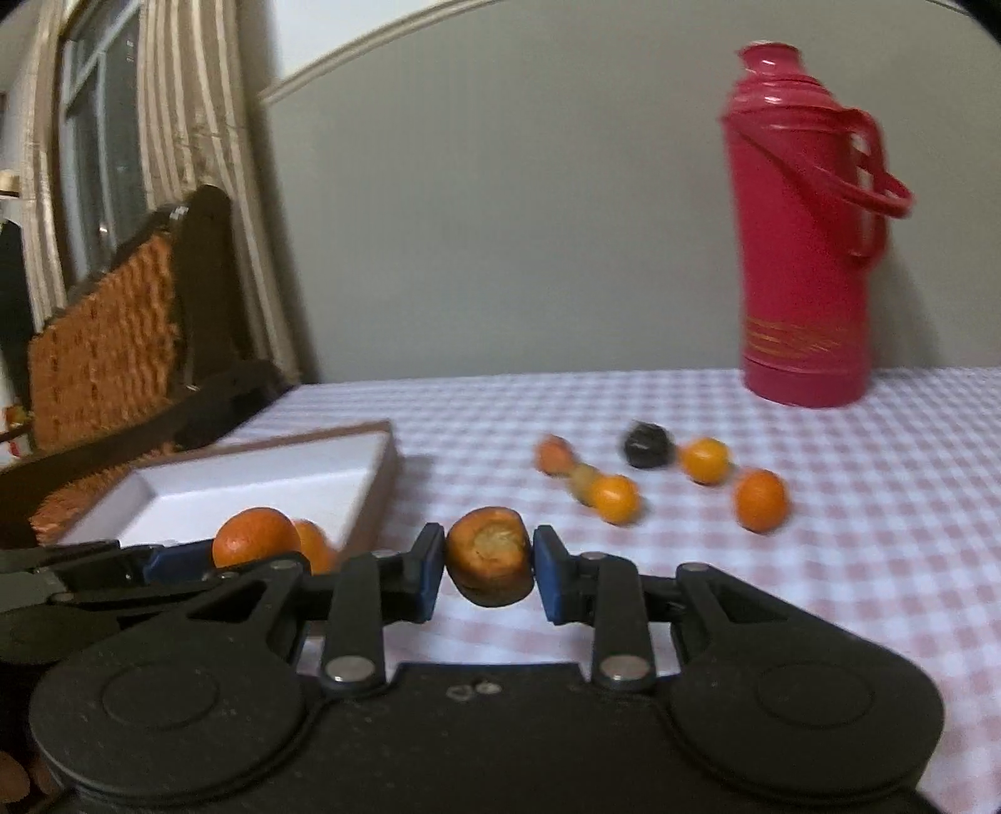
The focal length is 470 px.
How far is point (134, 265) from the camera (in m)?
0.671
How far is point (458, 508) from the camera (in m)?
0.341
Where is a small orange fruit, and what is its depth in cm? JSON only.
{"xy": [759, 496], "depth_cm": 23.8}
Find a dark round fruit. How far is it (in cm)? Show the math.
Location: (648, 448)
Edge pixels: (648, 423), (648, 468)
Apparent size = 468 - 423 = 45 px
True size ≈ 3.5 cm
Distance from the camera = focal length × true size / apparent size = 470 × 3.5 / 45 = 36.6 cm
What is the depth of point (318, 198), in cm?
66.7
